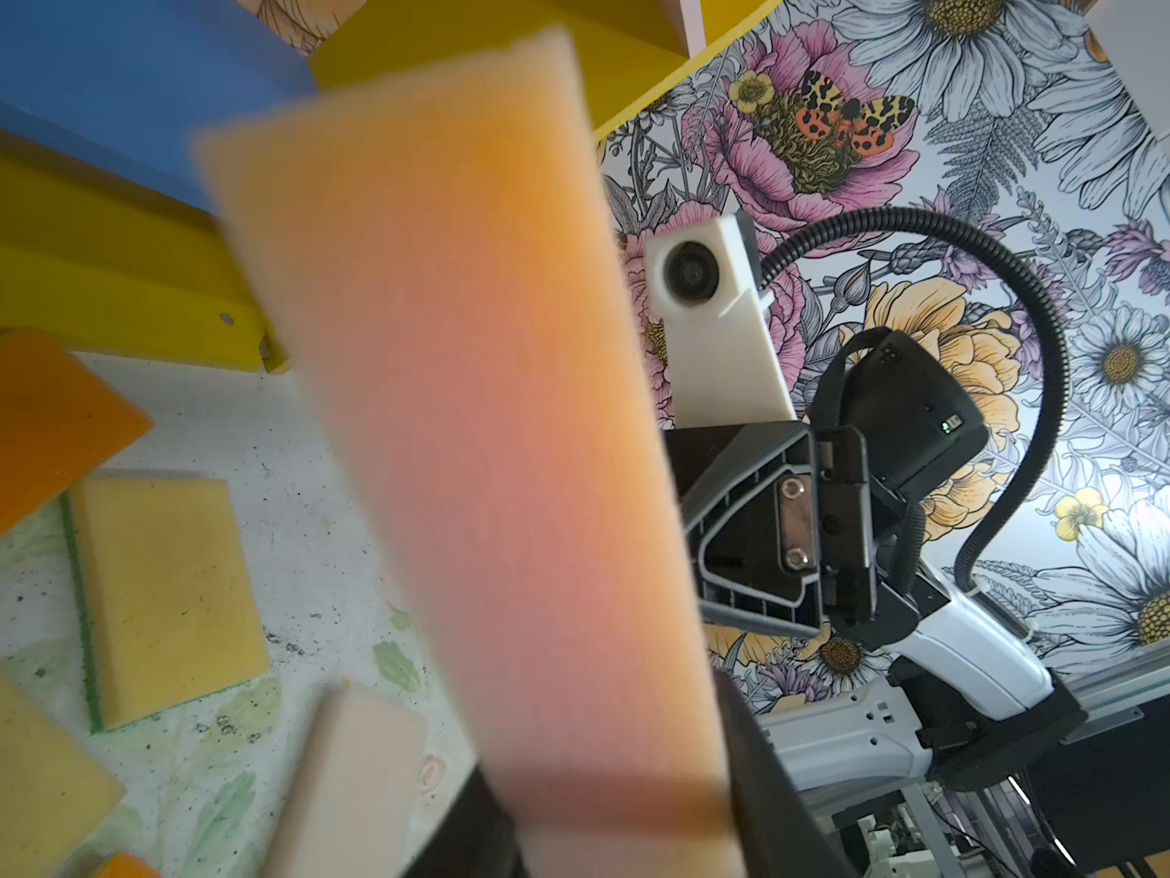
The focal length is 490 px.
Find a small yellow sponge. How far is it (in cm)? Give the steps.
Location: (171, 608)
Endpoints: (155, 478), (186, 700)
Span in pixels = sqrt((186 - 155)^2 + (700 - 478)^2) = 224 px
True span ≈ 11.4 cm
Distance = focal length * true span / span in pixels = 490 * 11.4 / 224 = 24.9 cm
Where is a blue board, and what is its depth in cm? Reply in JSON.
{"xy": [102, 77], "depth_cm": 22.1}
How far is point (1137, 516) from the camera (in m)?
0.636
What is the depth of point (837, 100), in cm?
70.3
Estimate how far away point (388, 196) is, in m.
0.047
